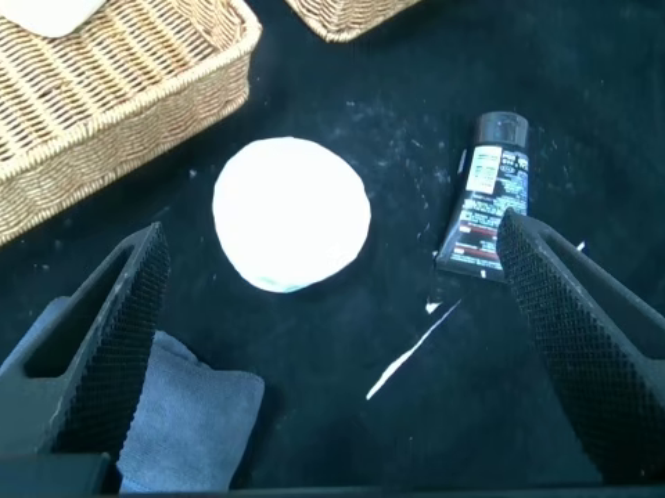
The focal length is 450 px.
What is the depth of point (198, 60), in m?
0.354
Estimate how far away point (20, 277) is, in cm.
28.2
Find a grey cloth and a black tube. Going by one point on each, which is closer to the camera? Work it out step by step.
Grey cloth: pixel (198, 401), depth ~ 23.6 cm
Black tube: pixel (493, 165), depth ~ 33.7 cm
Compare the depths: 23.6 < 33.7
Closer to the camera: grey cloth
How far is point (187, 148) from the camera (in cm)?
33.4
